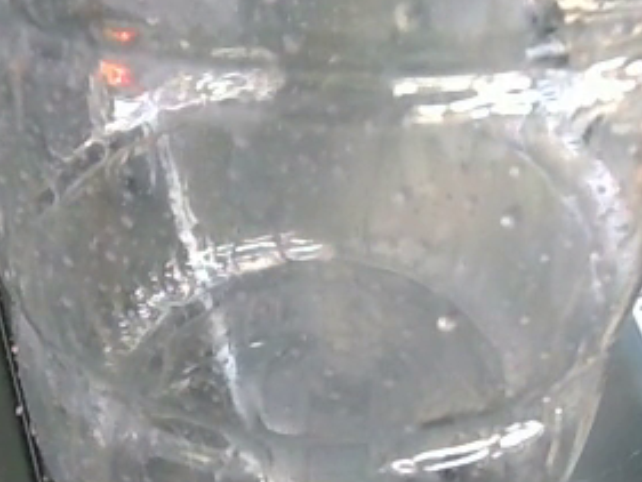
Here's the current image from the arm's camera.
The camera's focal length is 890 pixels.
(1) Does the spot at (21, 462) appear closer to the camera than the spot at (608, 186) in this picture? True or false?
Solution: False.
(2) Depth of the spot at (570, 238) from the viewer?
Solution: I'd say 3.2 inches.
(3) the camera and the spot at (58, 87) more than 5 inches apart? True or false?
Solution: False.
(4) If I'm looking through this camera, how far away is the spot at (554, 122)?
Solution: The camera is 3.0 inches from the spot at (554, 122).
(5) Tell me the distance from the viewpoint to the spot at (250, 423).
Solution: I'd say 3.1 inches.
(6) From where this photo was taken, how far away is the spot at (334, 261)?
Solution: The spot at (334, 261) sits about 3.0 inches away.
